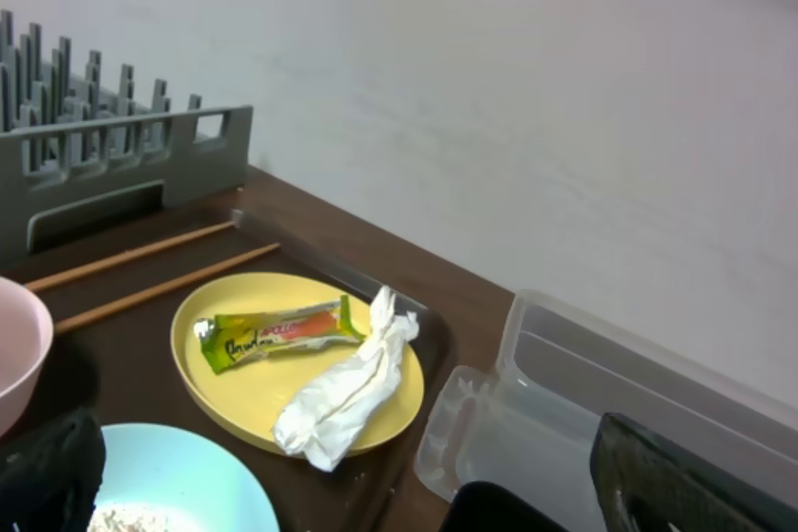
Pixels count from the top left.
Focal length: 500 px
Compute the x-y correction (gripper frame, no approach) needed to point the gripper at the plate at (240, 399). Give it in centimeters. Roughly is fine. 7 cm left, 14 cm down
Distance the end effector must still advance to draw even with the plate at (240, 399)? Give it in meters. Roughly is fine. roughly 0.19 m
